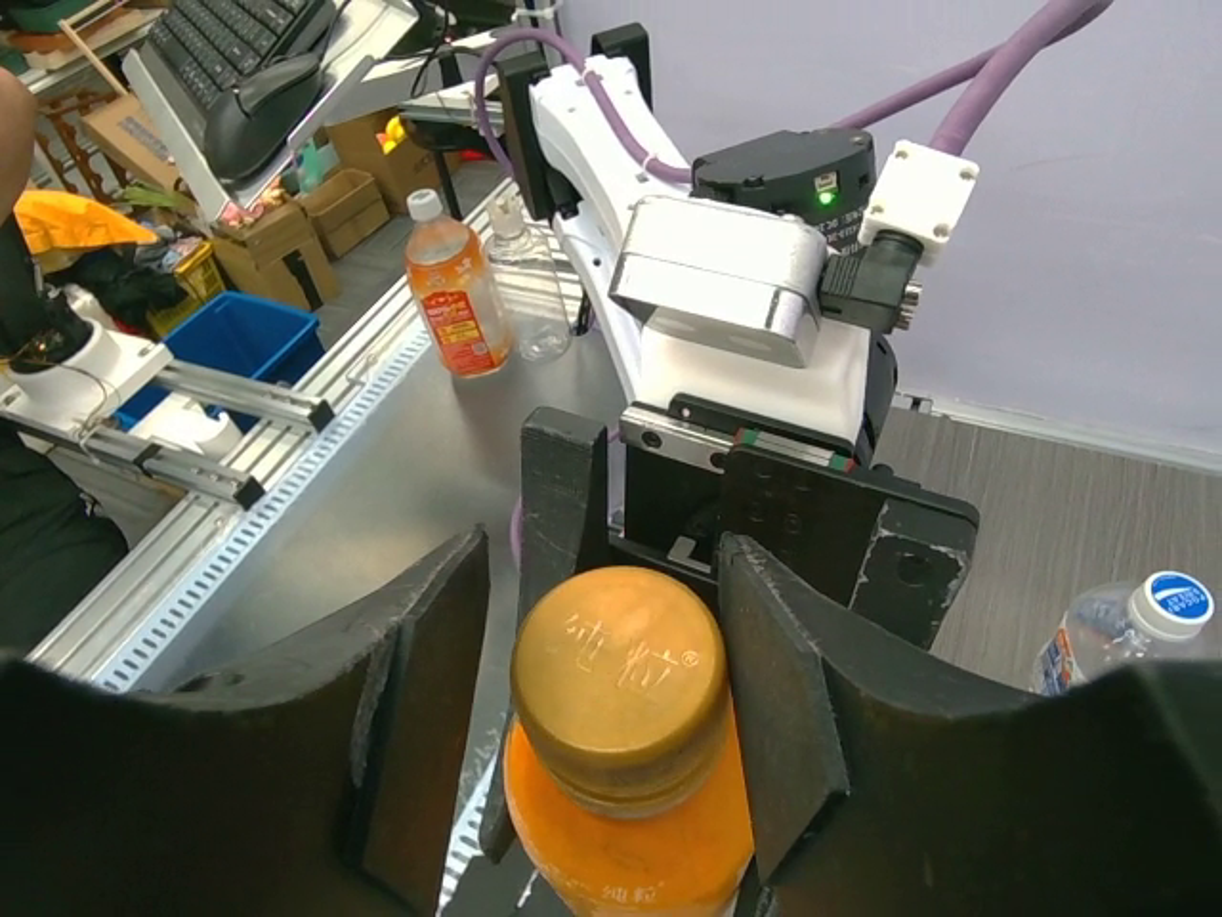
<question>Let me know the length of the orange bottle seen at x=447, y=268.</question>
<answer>7.9 inches</answer>
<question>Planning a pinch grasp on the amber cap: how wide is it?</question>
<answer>1.4 inches</answer>
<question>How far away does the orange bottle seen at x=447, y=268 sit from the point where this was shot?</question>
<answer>28.9 inches</answer>
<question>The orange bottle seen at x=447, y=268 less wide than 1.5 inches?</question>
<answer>No</answer>
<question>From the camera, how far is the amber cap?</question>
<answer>4.9 inches</answer>
